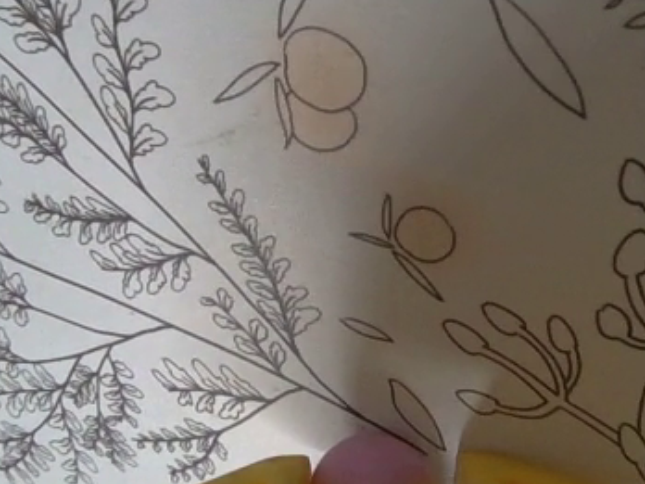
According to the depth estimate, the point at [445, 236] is 0.077 m from the camera.
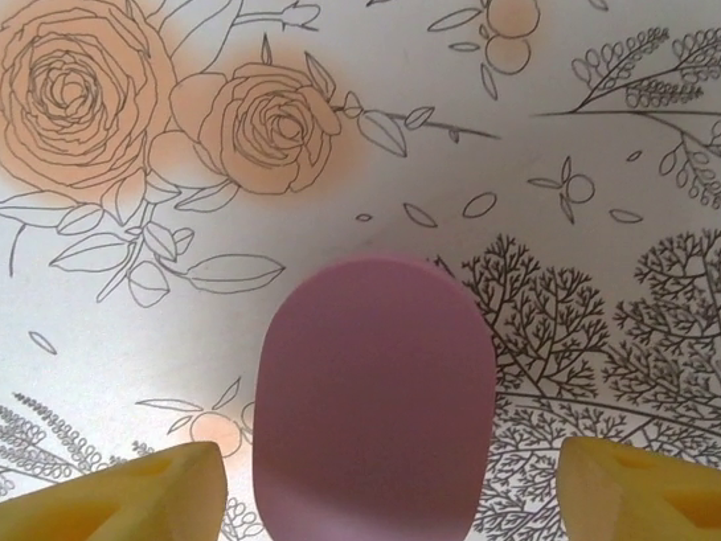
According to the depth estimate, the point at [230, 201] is 0.108 m from the camera.
